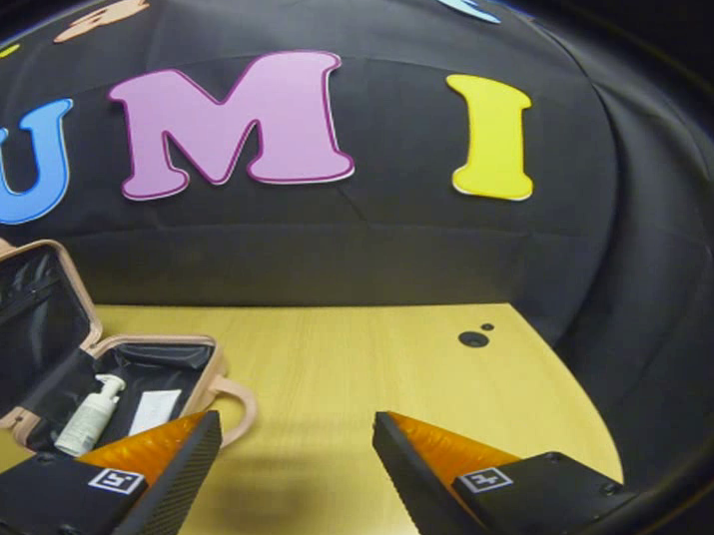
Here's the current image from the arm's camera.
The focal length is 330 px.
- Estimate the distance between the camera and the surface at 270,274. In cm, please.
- around 54.2cm
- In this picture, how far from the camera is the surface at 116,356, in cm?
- around 37.5cm
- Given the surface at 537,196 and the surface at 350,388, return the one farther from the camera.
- the surface at 537,196
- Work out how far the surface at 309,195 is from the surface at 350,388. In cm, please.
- around 32.6cm
